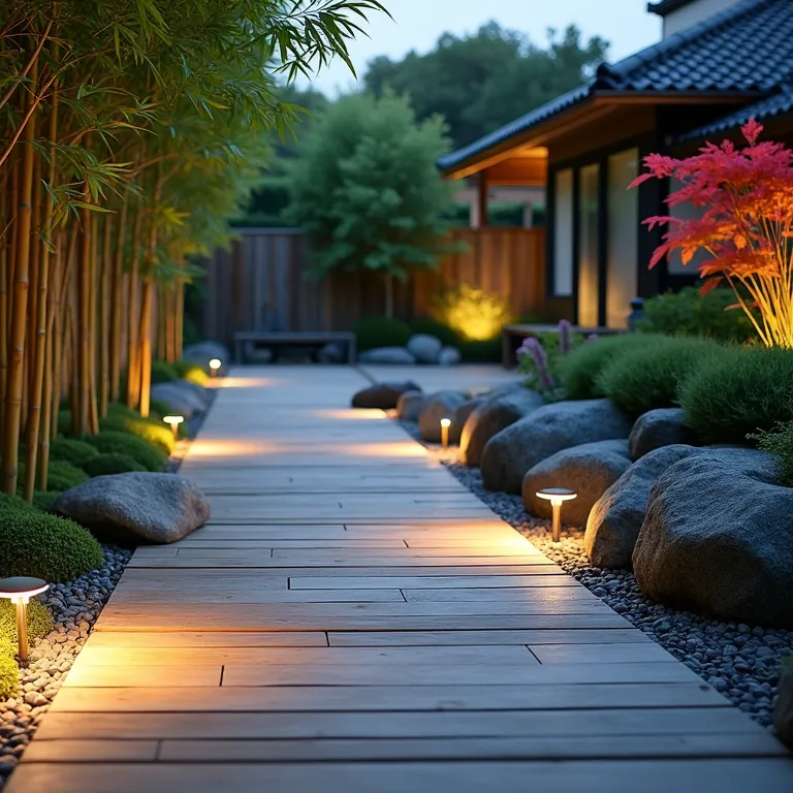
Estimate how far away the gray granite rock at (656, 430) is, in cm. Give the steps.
Opposite edges: (628, 448), (690, 429)
True size ≈ 25.4 cm
Size in the image = sqrt((690 - 628)^2 + (448 - 429)^2) = 65 px
Focal length ≈ 1150 px
Depth = focal length * true size / size in the image = 1150 * 25.4 / 65 = 449.4 cm
